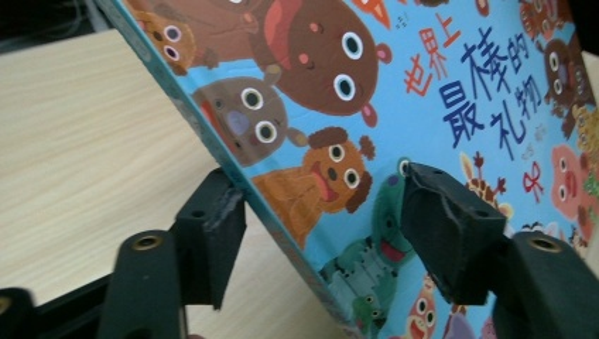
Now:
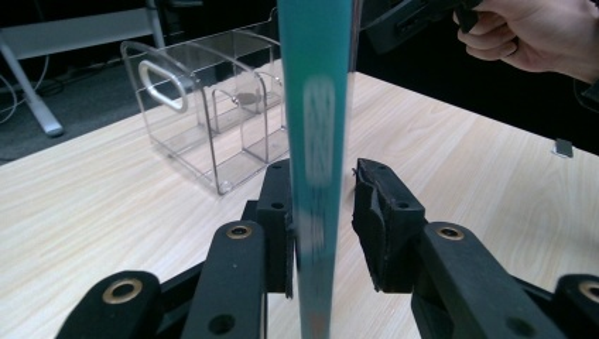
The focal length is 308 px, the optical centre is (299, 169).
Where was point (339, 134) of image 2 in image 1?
moved
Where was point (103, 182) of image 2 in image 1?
[129, 77]
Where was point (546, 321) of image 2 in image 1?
on the gripper
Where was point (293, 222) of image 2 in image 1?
on the gripper
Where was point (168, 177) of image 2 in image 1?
hidden
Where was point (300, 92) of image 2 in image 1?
moved
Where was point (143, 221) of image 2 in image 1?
[164, 120]
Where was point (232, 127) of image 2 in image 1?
hidden
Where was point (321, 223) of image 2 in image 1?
moved
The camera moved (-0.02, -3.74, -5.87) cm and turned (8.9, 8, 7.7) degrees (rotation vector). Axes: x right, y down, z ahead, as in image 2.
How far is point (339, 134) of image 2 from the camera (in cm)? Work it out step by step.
Same point in image 1: it moved, so can't triangulate
Depth ≈ 6.1 cm
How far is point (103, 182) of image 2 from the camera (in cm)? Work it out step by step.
Same point in image 1: (129, 77)
Lens distortion: small
Corrected for the turn = (129, 77) rotated by (-8.9, -8, -7.7) degrees = (65, 149)
Disparity in x = 65 − 103 = -38 px
Pixels from centre = 65 − 299 = -234 px
Depth = (focal length × move right − pixels from centre × move ahead) / disparity = (308 × (-0.02) − (-234) × (-5.87)) / (-38) = (-6.16 − 1373.58) / (-38) = -1379.74 / (-38) = 36.3 cm
